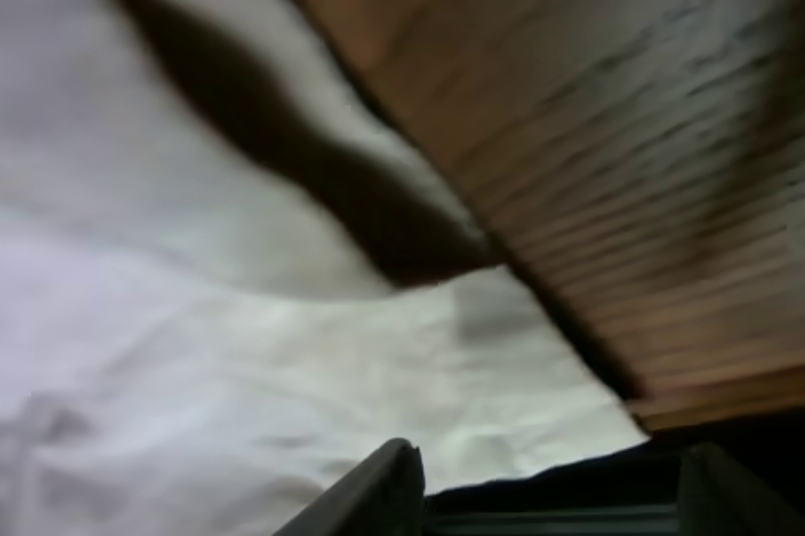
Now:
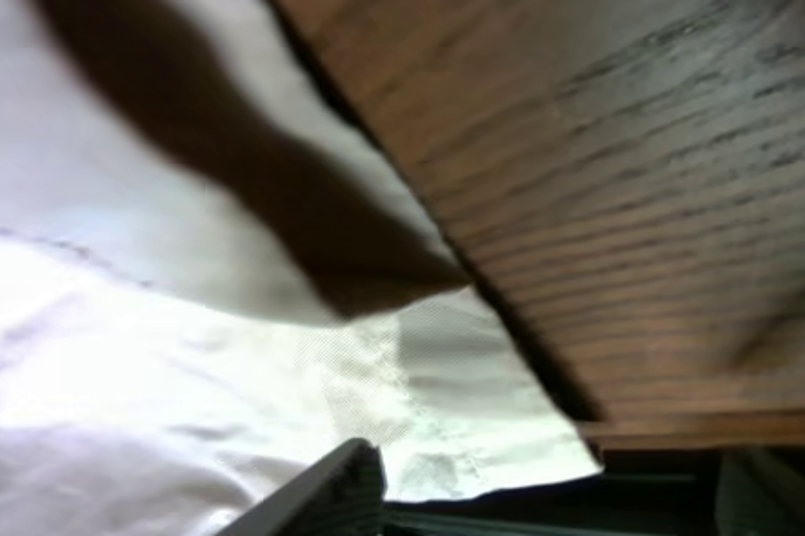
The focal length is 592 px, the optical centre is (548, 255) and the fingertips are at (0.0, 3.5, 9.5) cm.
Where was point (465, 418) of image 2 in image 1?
[514, 397]
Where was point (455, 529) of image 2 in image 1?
[500, 529]
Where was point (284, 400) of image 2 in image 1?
[352, 399]
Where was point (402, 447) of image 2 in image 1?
[459, 433]
